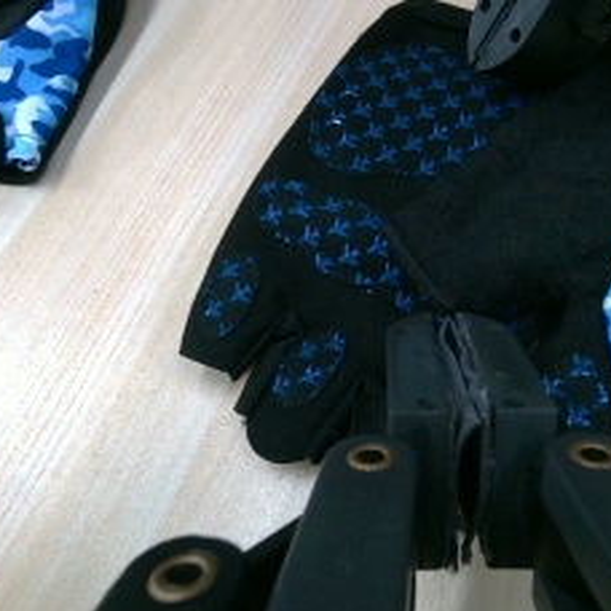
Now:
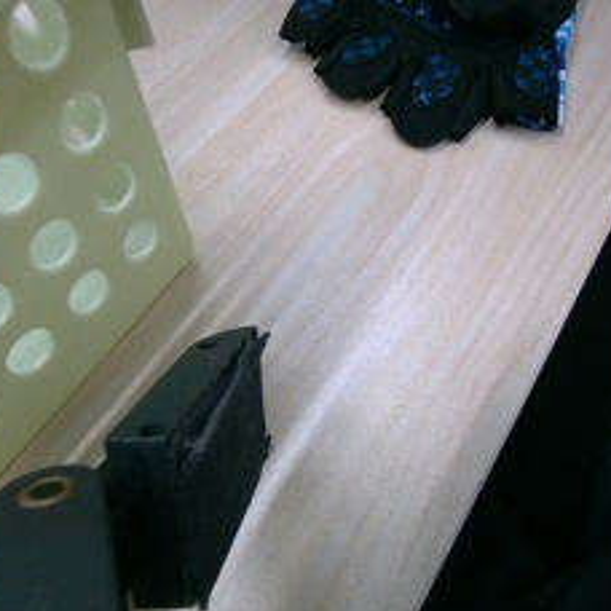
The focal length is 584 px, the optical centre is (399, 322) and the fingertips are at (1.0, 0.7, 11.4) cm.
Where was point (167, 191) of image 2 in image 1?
out of view
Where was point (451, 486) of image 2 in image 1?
out of view
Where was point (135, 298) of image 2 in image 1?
out of view
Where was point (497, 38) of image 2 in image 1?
[512, 320]
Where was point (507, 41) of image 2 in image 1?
[529, 325]
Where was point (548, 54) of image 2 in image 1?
[589, 365]
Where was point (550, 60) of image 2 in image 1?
[596, 372]
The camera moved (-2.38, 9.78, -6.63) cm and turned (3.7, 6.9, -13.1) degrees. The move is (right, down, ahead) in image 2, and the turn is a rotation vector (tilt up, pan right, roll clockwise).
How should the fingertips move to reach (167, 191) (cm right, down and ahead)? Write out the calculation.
Match in image 1: out of view, so can't triangulate
Estimated depth ~ 12.0 cm
Right of the camera = (x - centre x) * depth / focal length = (167 - 399) * 12.0 / 584 = -4.8 cm
Down from the camera = (y - centre y) * depth / focal length = (191 - 322) * 12.0 / 584 = -2.7 cm
From the fingertips = (right, down, depth) - fingertips = (-4.8, -2.7, 12.0) - (1.0, 0.7, 11.4) = (-5.8, -3.4, 0.6) cm
Is that point where the fingertips would close? no
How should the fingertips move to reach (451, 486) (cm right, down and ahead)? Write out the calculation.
Match in image 1: out of view, so can't triangulate
Estimated depth ~ 11.9 cm
Right of the camera = (x - centre x) * depth / focal length = (451 - 399) * 11.9 / 584 = 1.1 cm
Down from the camera = (y - centre y) * depth / focal length = (486 - 322) * 11.9 / 584 = 3.3 cm
From the fingertips = (right, down, depth) - fingertips = (1.1, 3.3, 11.9) - (1.0, 0.7, 11.4) = (0.1, 2.6, 0.5) cm
Is that point where the fingertips would close? no
